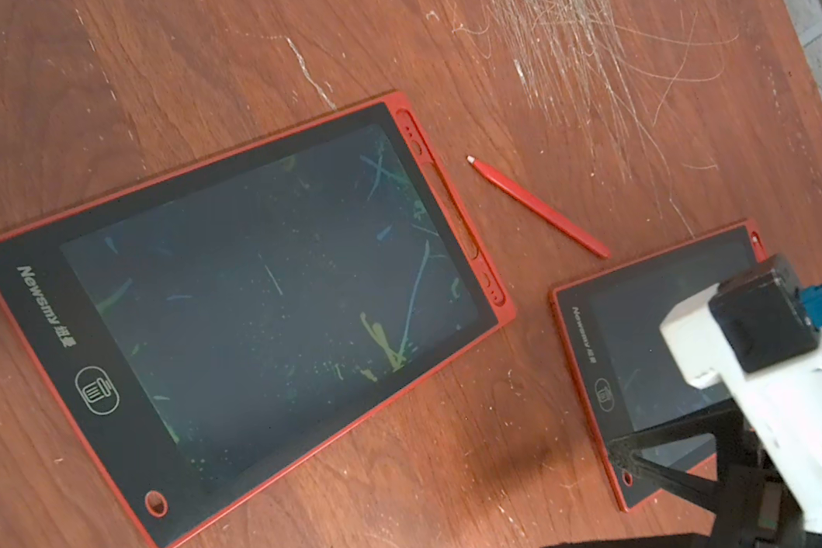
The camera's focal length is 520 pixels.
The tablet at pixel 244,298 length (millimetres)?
It comes to about 218 mm.
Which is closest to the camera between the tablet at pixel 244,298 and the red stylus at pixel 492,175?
The tablet, by the look of it.
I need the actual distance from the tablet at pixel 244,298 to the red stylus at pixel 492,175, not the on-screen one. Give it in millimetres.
Straight line: 165 mm.
